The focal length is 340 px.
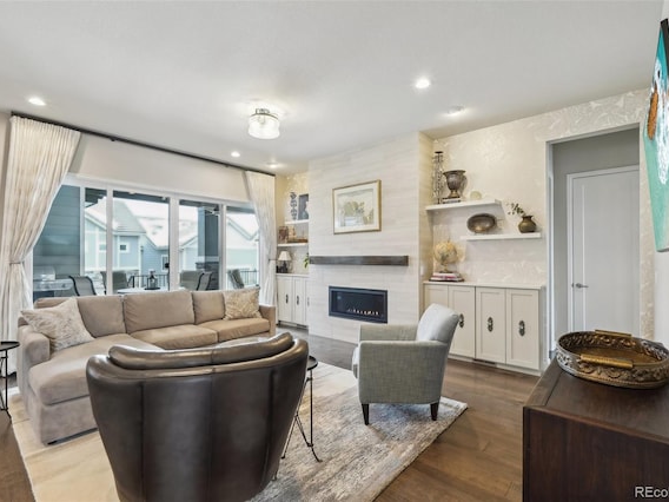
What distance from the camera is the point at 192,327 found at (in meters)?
3.88

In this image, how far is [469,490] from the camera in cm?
184

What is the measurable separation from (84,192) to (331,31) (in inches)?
153

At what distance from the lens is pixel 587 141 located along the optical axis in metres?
4.16

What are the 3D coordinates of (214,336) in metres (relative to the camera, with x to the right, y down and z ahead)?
(-1.33, 0.95, 3.73)

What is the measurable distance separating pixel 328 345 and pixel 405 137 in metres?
3.05

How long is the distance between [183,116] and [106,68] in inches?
39.5

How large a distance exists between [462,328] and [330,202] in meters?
2.65

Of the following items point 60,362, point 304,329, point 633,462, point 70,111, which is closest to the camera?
point 633,462

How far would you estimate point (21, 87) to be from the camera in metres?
3.10

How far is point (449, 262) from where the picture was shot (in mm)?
4379

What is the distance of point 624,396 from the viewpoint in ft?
3.70

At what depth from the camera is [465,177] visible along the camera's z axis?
171 inches

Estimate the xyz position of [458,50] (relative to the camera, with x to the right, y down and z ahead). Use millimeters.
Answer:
(942, -1524, 2553)

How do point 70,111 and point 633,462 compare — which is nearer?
point 633,462

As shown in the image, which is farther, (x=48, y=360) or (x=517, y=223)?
(x=517, y=223)

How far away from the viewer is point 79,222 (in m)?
4.30

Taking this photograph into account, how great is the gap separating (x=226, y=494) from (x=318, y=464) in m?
0.80

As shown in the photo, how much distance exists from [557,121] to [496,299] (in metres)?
2.06

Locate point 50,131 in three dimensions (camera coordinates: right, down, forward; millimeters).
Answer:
(-3238, -1361, 3829)

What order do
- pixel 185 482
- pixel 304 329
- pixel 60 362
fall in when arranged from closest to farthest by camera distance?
pixel 185 482
pixel 60 362
pixel 304 329

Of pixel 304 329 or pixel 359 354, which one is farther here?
pixel 304 329

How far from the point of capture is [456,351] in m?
4.09
